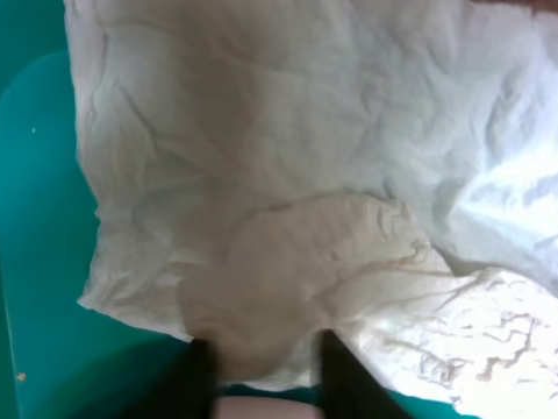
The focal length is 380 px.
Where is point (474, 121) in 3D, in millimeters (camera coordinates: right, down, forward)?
(46, -21, 90)

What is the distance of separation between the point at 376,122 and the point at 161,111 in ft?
0.17

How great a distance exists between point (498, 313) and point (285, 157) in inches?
2.72

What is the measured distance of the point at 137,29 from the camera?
82 mm

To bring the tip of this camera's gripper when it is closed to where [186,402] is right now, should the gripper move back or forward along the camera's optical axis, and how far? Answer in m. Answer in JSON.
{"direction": "back", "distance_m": 0.026}

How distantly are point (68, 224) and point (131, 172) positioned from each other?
34 mm

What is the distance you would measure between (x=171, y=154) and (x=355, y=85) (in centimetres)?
4.7

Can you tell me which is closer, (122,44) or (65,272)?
(122,44)

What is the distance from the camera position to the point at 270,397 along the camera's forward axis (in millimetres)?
130

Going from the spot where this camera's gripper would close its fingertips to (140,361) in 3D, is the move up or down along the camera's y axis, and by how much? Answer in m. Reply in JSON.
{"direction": "down", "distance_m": 0.019}

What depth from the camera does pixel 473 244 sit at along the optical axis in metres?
0.10

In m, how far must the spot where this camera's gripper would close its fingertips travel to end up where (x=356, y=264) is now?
0.03

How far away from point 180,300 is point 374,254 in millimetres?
52

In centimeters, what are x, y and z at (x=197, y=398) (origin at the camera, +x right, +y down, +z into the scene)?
(-1.7, 3.9, 7.7)

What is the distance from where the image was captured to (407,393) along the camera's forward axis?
10.1 centimetres

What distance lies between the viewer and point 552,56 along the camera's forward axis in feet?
0.27

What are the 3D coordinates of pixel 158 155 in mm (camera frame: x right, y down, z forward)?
(-30, -13, 93)

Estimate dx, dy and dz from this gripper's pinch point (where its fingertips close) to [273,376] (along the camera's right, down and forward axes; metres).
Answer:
(0.002, 0.008, -0.001)

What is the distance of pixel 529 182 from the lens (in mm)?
94

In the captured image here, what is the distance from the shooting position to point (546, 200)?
9.6 cm

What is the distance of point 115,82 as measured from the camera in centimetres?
8.7

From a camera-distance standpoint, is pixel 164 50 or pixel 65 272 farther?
pixel 65 272

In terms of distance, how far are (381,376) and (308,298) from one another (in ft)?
0.10

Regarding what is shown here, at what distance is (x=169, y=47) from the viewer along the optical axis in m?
0.09

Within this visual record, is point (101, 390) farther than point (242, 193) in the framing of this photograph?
Yes
